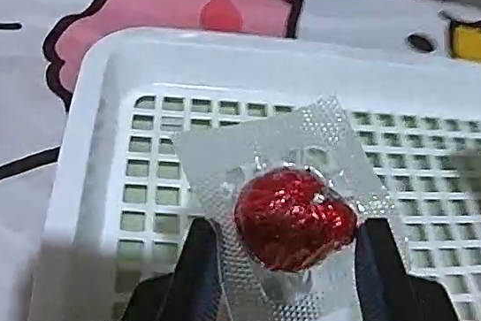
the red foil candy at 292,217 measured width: 2.4 cm
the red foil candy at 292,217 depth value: 12.0 cm
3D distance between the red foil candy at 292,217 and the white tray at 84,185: 13.5 cm
